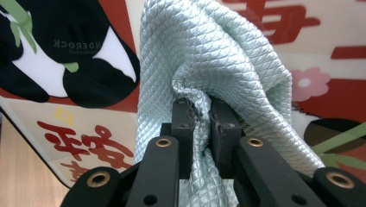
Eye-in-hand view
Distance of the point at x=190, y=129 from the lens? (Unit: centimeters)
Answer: 7.6 centimeters
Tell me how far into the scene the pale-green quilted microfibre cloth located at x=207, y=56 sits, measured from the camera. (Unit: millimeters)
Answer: 73 millimeters
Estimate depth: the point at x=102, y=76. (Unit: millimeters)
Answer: 119 millimeters
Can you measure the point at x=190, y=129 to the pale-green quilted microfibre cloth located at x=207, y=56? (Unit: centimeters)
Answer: 3.0 centimeters
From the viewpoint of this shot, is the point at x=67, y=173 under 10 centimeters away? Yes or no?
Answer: No
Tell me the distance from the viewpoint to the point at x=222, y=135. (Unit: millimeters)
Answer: 75 millimeters
